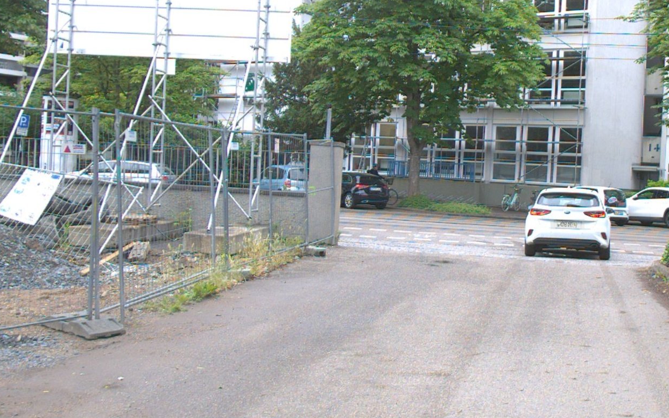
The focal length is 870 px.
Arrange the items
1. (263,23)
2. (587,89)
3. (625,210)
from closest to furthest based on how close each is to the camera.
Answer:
(263,23)
(625,210)
(587,89)

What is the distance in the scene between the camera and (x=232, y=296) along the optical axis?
10468 mm

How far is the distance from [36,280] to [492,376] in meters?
6.21

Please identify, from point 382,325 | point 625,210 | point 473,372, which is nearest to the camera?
point 473,372

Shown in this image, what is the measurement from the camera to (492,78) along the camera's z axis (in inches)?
1363

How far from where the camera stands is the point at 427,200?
37.4 meters

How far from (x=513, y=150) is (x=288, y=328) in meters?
37.9

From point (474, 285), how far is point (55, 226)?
7.26 meters

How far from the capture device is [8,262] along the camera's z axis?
11429mm

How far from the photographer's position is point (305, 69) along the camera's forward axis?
4076 cm

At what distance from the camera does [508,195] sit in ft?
137

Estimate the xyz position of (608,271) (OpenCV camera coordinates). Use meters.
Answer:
(4.56, 1.00, 14.19)

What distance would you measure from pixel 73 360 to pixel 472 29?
34817 mm

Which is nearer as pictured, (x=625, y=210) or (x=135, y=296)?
(x=135, y=296)

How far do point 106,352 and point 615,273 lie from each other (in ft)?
30.2

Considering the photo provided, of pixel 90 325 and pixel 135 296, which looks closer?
pixel 90 325

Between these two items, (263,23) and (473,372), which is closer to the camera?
(473,372)

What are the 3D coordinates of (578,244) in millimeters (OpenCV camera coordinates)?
(5068, 715, 17705)

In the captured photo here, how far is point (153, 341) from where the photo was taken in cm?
789

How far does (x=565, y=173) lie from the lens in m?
43.3

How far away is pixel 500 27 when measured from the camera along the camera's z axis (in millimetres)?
35667

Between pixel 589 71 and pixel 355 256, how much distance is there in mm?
30592

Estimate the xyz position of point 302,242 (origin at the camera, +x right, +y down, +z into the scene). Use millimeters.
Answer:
(-539, 547, 15268)
